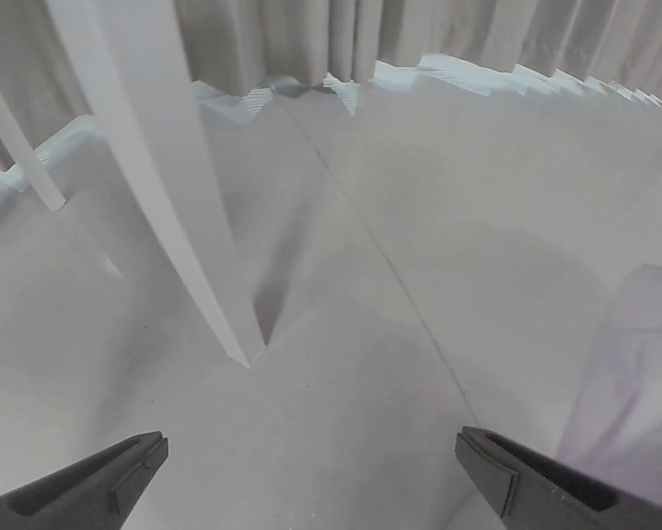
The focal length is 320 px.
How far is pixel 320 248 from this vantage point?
336 millimetres

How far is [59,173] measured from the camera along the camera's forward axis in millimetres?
387

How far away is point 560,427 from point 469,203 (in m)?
0.284

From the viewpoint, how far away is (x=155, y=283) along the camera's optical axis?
0.294 m

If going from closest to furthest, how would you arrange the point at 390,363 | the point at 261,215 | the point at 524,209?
the point at 390,363 → the point at 261,215 → the point at 524,209

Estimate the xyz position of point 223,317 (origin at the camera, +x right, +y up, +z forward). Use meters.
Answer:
(-0.061, -0.029, 0.169)

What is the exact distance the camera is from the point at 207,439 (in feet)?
0.714

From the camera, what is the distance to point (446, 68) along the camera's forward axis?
0.666 metres

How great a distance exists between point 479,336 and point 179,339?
287 mm

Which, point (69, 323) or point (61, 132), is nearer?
point (69, 323)

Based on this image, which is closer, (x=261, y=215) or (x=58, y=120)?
(x=261, y=215)

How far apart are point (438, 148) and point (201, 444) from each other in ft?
1.609

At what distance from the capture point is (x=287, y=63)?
49.0 centimetres

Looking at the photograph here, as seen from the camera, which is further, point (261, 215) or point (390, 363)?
point (261, 215)

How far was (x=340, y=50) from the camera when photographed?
0.471m

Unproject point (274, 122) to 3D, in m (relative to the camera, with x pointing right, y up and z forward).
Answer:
(-0.087, 0.230, 0.476)

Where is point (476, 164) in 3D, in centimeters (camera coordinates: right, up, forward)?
(22.4, 15.5, 45.3)

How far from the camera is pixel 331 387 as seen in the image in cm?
25.3

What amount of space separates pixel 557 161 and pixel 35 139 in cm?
92.3

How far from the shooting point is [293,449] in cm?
22.1

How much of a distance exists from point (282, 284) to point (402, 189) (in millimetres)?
206

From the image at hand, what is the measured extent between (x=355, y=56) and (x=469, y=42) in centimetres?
34.6

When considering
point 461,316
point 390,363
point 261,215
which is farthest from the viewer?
point 261,215
